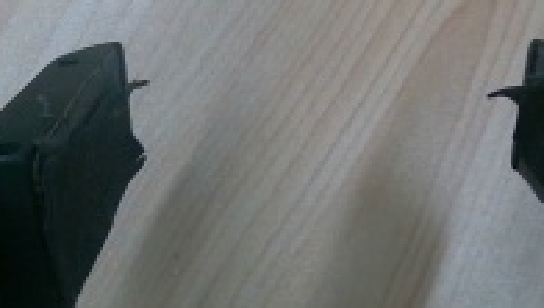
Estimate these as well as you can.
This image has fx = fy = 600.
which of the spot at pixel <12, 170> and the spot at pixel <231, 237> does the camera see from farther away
spot at pixel <231, 237>
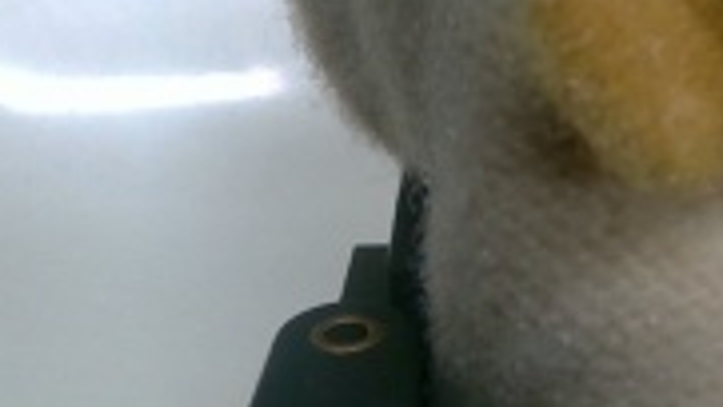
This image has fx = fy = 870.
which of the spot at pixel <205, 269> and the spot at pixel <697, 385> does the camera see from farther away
spot at pixel <205, 269>
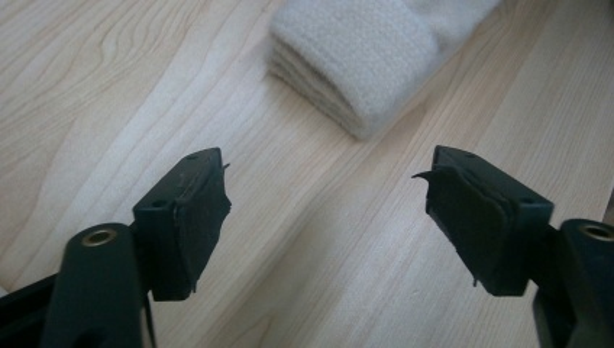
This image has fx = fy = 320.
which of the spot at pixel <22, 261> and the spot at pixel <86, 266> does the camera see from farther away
spot at pixel <22, 261>
